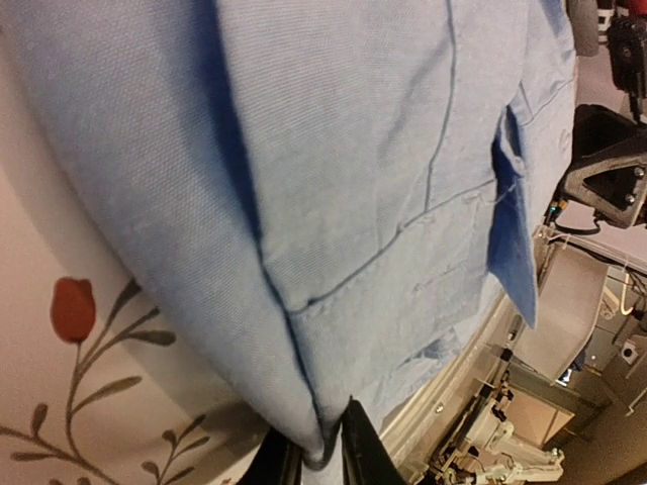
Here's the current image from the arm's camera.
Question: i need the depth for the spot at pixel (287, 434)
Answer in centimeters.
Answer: 6.9 centimeters

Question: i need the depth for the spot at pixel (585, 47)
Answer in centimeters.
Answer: 26.4 centimeters

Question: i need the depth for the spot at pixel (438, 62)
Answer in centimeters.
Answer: 6.1 centimeters

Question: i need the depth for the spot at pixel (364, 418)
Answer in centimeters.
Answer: 7.5 centimeters

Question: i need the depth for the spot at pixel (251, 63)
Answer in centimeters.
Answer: 3.9 centimeters

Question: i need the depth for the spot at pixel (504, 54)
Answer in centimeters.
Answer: 8.0 centimeters

